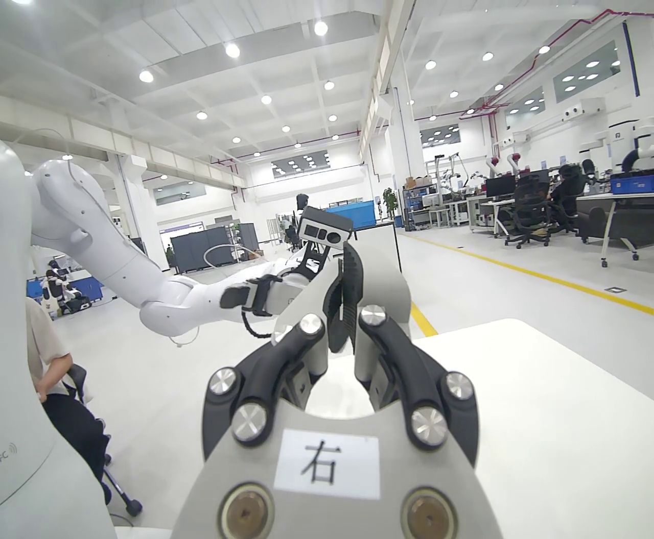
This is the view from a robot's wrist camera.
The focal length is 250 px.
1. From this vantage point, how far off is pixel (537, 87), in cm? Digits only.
577.8
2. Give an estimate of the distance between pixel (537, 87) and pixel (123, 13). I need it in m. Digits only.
8.606
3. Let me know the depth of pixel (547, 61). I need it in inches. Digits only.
201.0
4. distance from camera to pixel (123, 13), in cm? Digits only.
274.2
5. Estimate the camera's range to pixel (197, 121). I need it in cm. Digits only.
561.4
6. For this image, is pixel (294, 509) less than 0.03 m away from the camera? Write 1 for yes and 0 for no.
0
